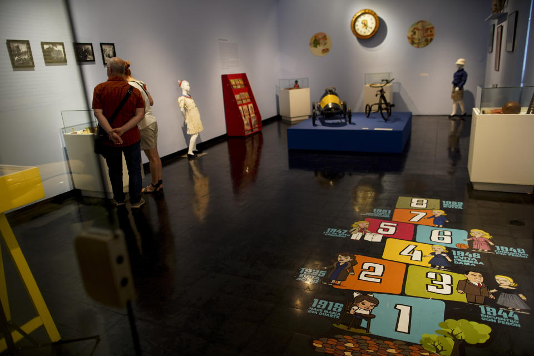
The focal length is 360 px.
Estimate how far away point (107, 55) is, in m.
6.109
